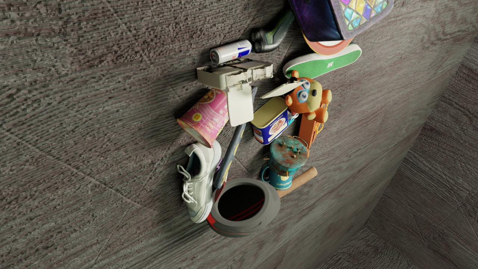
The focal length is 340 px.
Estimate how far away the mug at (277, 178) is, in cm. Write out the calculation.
Opposite edges: (260, 171), (291, 185)
Actual size parallel to the image plane ≈ 11.5 cm
Size in pixels = √((291 − 260)² + (185 − 171)²) = 34 px
Distance from the camera = focal length × actual size / size in pixels = 340 × 11.5 / 34 = 115.0 cm
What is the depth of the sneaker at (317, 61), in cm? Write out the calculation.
Opposite edges: (283, 73), (361, 53)
Actual size parallel to the image plane ≈ 22.4 cm
Size in pixels = √((361 − 283)² + (73 − 53)²) = 81 px
Distance from the camera = focal length × actual size / size in pixels = 340 × 22.4 / 81 = 94.0 cm
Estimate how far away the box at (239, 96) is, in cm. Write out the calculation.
Opposite edges: (196, 75), (273, 75)
Actual size parallel to the image plane ≈ 15.4 cm
Size in pixels = 273 − 196 = 77 px
Distance from the camera = focal length × actual size / size in pixels = 340 × 15.4 / 77 = 68.0 cm
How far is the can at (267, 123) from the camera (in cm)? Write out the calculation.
Opposite edges: (254, 134), (287, 106)
Actual size parallel to the image plane ≈ 12.3 cm
Size in pixels = √((287 − 254)² + (134 − 106)²) = 43 px
Distance from the camera = focal length × actual size / size in pixels = 340 × 12.3 / 43 = 97.3 cm
